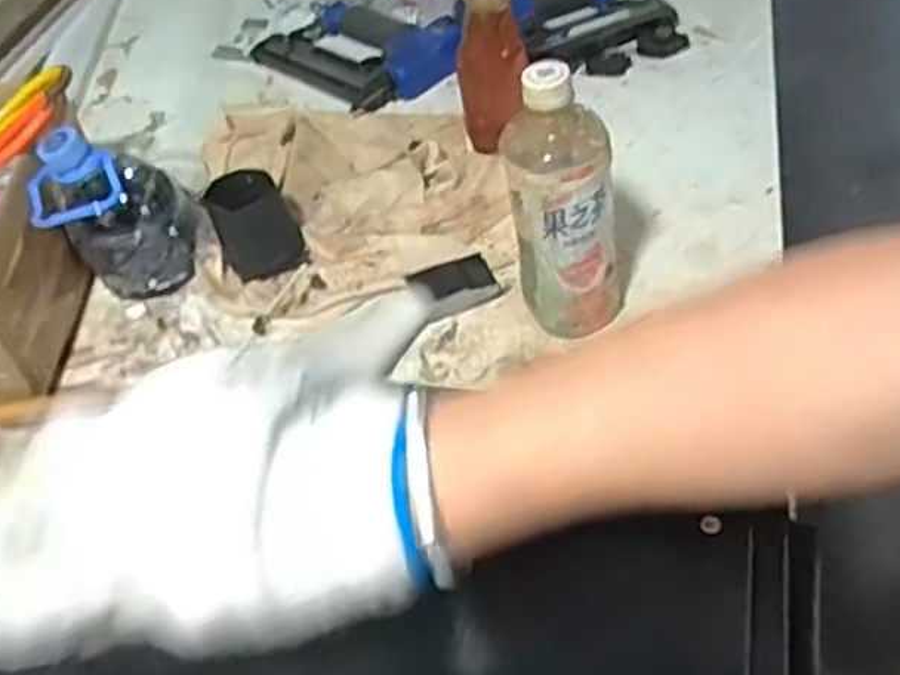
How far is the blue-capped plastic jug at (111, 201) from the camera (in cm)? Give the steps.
Endpoints: (36, 143), (192, 276)
True span ≈ 15.5 cm
Span in pixels = √((192 - 36)² + (276 - 143)²) = 205 px
Focal length ≈ 940 px
Depth = focal length · true span / span in pixels = 940 · 15.5 / 205 = 71.1 cm
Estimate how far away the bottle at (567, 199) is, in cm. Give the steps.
Endpoints: (539, 60), (587, 335)
True span ≈ 18.7 cm
Span in pixels = √((587 - 539)² + (335 - 60)²) = 279 px
Depth = focal length · true span / span in pixels = 940 · 18.7 / 279 = 63.0 cm
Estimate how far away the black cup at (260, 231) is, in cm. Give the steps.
Endpoints: (233, 171), (274, 276)
True span ≈ 8.9 cm
Span in pixels = √((274 - 233)² + (276 - 171)²) = 113 px
Depth = focal length · true span / span in pixels = 940 · 8.9 / 113 = 74.0 cm
